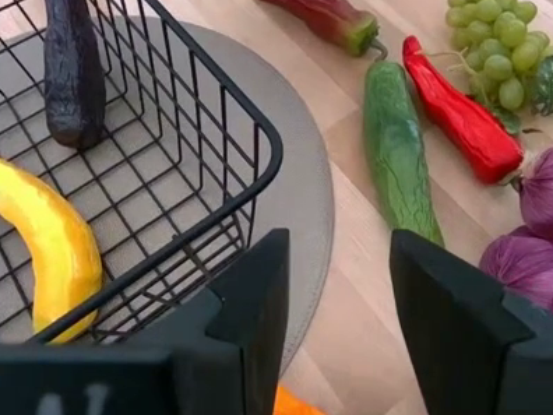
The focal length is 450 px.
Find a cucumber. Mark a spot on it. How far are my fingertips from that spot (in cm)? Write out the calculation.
Where the fingertips would meet: pixel (349, 245), depth ~ 10.9 cm
Cucumber: pixel (391, 129), depth ~ 30.6 cm
Ahead = object depth - fingertip depth = 30.6 - 10.9 = 19.7 cm
Right of the fingertips ~ 4.8 cm
Down from the fingertips ~ -4.5 cm
Straight-line distance = sqrt(ahead**2 + right**2 + down**2) = sqrt(19.7**2 + 4.8**2 + (-4.5)**2) = 20.8 cm
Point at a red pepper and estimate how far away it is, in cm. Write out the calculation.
Position in the image: (465, 120)
Edges: (404, 43), (507, 172)
Apparent span = sqrt((507 - 404)**2 + (172 - 43)**2) = 165 px
Physical span ~ 12.0 cm
Depth = focal length * physical span / apparent span = 450 * 12.0 / 165 = 32.7 cm
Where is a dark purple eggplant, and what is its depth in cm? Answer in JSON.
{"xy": [74, 71], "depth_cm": 30.8}
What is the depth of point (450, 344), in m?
0.074
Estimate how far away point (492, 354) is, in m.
0.061
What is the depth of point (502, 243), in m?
0.222
